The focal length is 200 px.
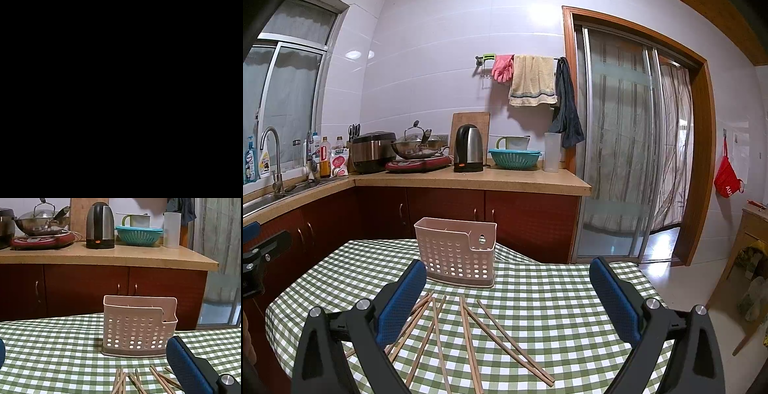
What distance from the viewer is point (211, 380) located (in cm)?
7.6

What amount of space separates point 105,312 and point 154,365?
184 millimetres

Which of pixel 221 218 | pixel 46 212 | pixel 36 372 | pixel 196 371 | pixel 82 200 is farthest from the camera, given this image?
pixel 221 218

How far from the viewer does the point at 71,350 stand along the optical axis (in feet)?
1.637

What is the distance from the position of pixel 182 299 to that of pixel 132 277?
10.11 inches

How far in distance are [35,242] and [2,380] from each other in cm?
68.4

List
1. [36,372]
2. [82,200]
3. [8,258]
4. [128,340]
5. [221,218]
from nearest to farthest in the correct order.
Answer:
[36,372] < [128,340] < [8,258] < [82,200] < [221,218]

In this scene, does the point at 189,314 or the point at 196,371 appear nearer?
the point at 196,371

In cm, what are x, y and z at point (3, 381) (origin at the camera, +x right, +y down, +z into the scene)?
(-25.2, 20.0, 35.0)

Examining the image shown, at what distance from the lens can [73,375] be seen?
41.2 centimetres

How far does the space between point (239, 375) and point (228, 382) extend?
47.3 centimetres

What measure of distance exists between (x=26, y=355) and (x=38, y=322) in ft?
0.684

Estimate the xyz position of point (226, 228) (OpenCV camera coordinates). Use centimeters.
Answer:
(100.6, -59.1, 153.8)

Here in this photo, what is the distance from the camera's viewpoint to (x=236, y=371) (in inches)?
17.08

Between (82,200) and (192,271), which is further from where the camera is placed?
(82,200)

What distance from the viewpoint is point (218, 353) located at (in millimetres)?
507

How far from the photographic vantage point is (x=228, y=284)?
5.613 ft

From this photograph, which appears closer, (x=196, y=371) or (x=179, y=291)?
(x=196, y=371)

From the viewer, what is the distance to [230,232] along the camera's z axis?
5.085 feet

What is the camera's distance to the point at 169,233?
3.566 ft

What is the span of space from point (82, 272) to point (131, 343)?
1.414 feet

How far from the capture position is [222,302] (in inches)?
70.05

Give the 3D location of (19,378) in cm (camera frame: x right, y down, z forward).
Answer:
(-22.2, 19.3, 37.3)
